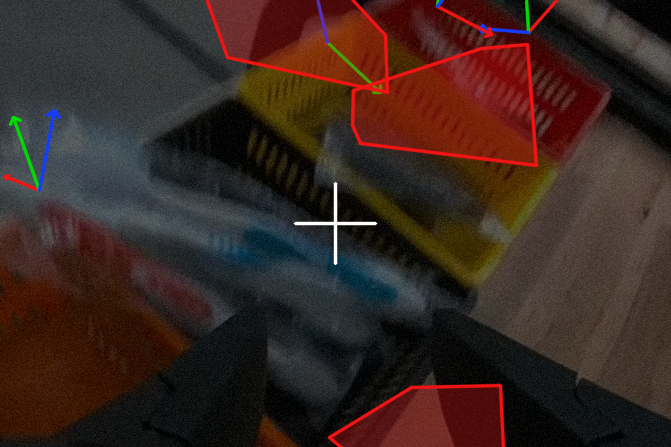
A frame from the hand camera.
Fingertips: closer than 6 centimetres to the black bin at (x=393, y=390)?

no

